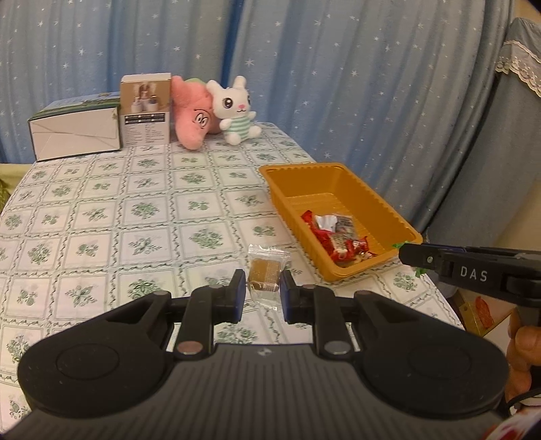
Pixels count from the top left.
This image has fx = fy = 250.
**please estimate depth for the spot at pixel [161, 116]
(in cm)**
About 59.1 centimetres

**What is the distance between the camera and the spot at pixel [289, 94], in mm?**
About 898 millimetres

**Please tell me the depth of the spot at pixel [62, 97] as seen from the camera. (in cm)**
About 69.7 centimetres

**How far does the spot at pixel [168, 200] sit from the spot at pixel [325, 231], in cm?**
About 29.3 centimetres

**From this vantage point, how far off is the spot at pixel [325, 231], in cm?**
About 39.5 centimetres

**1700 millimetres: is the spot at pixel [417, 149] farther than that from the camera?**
No

